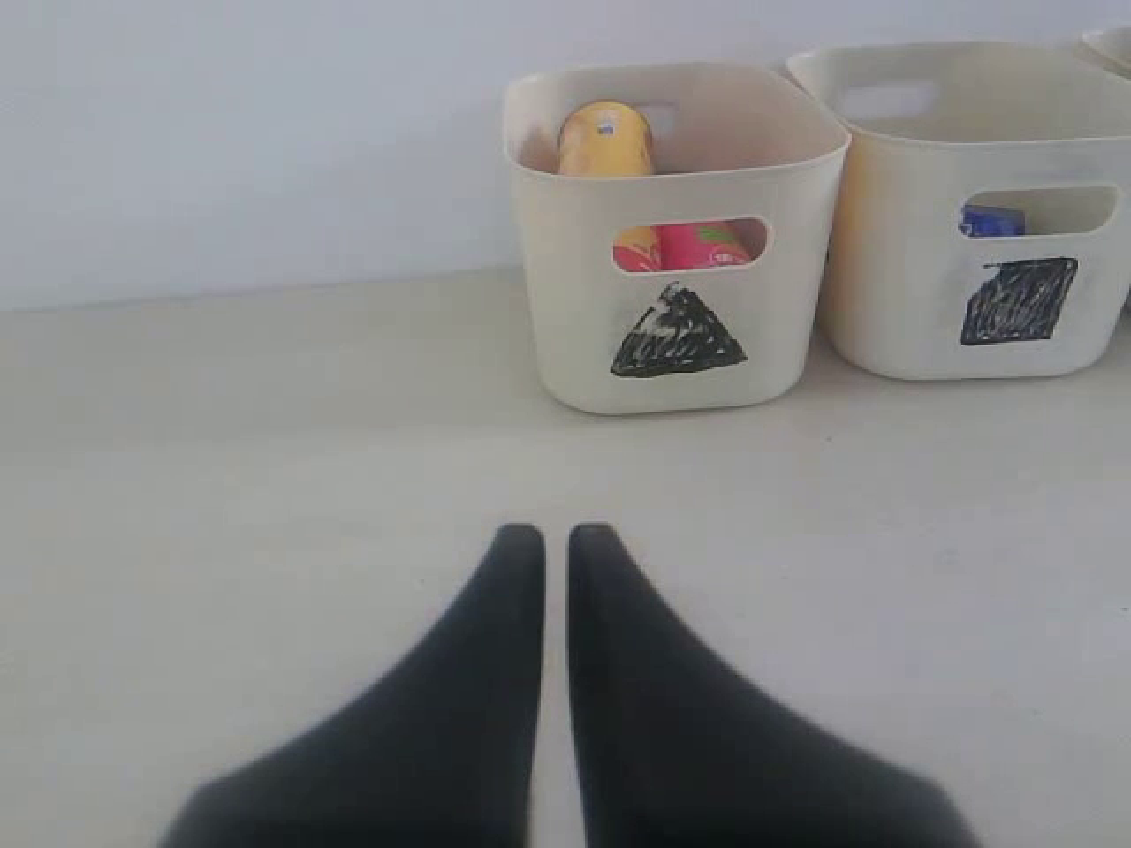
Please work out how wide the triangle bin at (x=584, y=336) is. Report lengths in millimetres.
Approximately 161 millimetres.

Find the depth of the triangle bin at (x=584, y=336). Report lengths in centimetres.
Approximately 47 centimetres.

